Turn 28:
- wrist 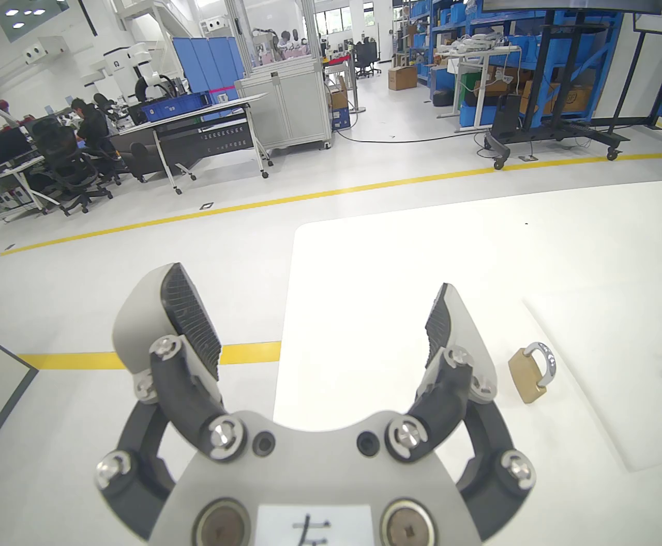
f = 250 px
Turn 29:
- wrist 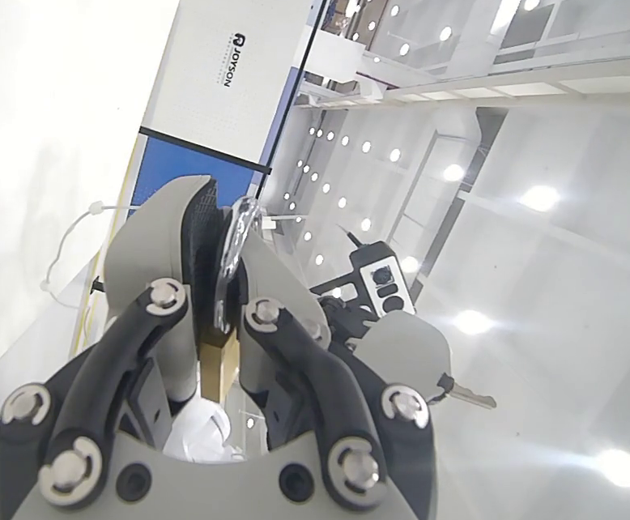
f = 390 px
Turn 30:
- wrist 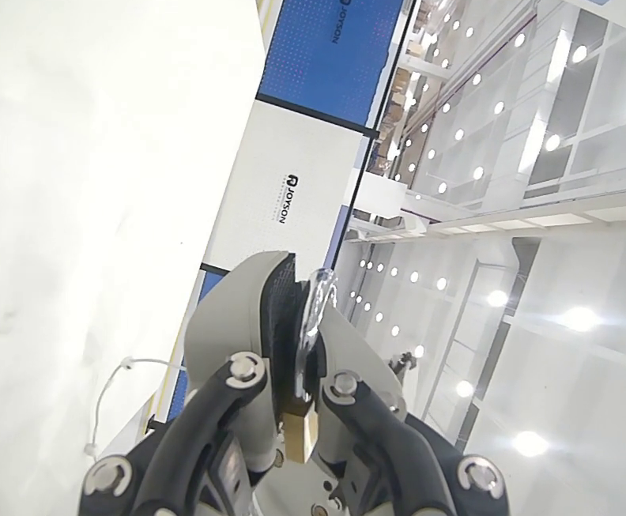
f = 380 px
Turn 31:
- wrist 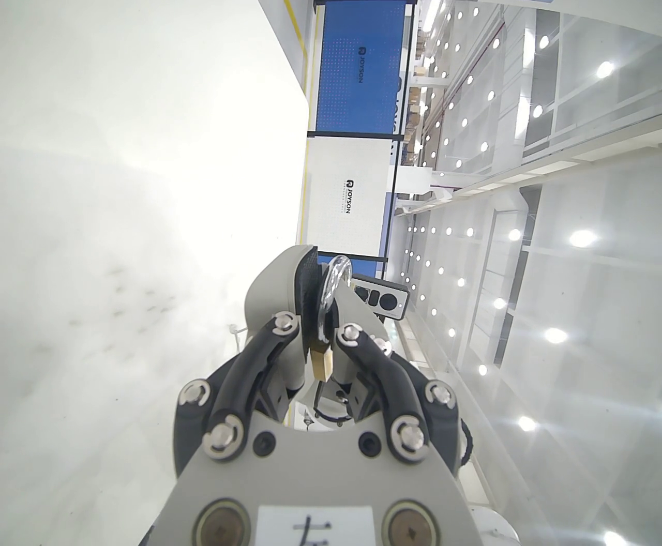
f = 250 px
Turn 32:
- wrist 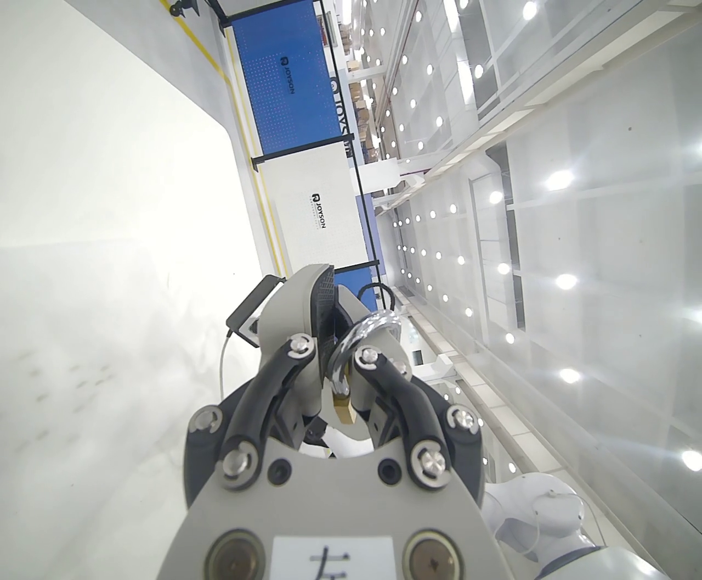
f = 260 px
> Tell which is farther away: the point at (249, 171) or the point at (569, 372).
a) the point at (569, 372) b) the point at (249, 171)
a) the point at (569, 372)
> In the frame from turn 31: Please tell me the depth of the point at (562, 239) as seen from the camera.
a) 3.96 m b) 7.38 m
a) 3.96 m
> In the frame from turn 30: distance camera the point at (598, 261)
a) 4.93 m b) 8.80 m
a) 4.93 m
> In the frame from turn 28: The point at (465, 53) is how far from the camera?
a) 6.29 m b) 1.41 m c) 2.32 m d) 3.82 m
c) 2.32 m
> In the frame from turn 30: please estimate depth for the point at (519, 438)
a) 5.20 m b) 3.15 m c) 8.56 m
a) 5.20 m
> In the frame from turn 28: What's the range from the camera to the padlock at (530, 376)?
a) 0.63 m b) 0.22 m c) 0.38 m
b) 0.22 m
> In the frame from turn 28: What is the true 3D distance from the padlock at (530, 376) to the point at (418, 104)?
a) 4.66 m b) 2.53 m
a) 4.66 m
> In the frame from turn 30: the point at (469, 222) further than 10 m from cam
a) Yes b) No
b) No
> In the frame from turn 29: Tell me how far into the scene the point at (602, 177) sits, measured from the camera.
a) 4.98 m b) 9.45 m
a) 4.98 m
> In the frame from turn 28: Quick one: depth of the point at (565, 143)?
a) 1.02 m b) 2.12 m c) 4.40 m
b) 2.12 m
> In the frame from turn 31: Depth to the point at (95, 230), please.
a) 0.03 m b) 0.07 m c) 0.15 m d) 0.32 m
c) 0.15 m
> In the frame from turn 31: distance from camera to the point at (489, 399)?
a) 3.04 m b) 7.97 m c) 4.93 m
c) 4.93 m
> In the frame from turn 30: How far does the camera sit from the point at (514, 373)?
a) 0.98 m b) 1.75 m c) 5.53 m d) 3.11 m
c) 5.53 m
